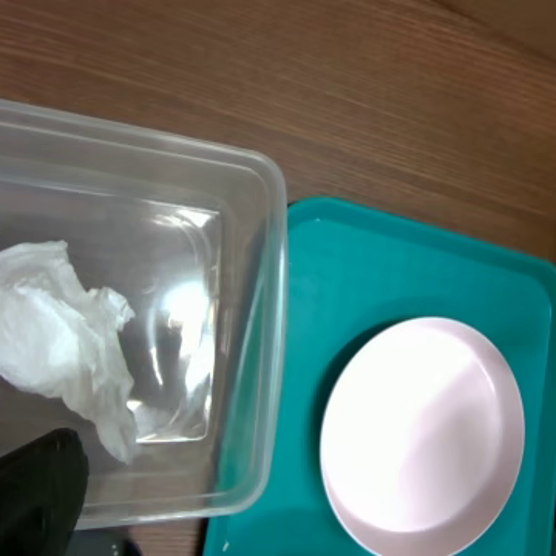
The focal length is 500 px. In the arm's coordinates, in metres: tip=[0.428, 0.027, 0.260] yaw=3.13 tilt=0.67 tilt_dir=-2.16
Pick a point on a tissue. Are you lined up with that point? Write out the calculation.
Tissue: pixel (33, 325)
Where the gripper would land if it went straight down: (169, 361)
Offset right in the image ~ -0.075 m
Offset up in the image ~ 0.024 m
Image right, in the arm's axes = (cos(yaw), sin(yaw)) = (cos(3.13), sin(3.13)) = (-1.000, 0.012)
Image up, in the arm's axes = (-sin(yaw), cos(yaw)) = (-0.012, -1.000)
Move = offset right * image right + offset up * image up = -0.075 * (-1.000, 0.012) + 0.024 * (-0.012, -1.000) = (0.075, -0.025) m
Goal = tip + move = (0.428, 0.027) + (0.075, -0.025) = (0.503, 0.002) m
Length of the move = sqrt(0.075**2 + (-0.025)**2) = 0.079 m
Lined up (within 0.02 m)? 0.079 >= 0.02, so no
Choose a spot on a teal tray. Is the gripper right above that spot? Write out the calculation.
Teal tray: pixel (382, 269)
Where the gripper would land if it went straight down: (169, 361)
Offset right in the image ~ 0.162 m
Offset up in the image ~ 0.071 m
Image right, in the arm's axes = (cos(yaw), sin(yaw)) = (cos(3.13), sin(3.13)) = (-1.000, 0.012)
Image up, in the arm's axes = (-sin(yaw), cos(yaw)) = (-0.012, -1.000)
Move = offset right * image right + offset up * image up = 0.162 * (-1.000, 0.012) + 0.071 * (-0.012, -1.000) = (-0.163, -0.069) m
Goal = tip + move = (0.428, 0.027) + (-0.163, -0.069) = (0.265, -0.042) m
Length of the move = sqrt((-0.163)**2 + (-0.069)**2) = 0.177 m
Lined up (within 0.02 m)? 0.177 >= 0.02, so no
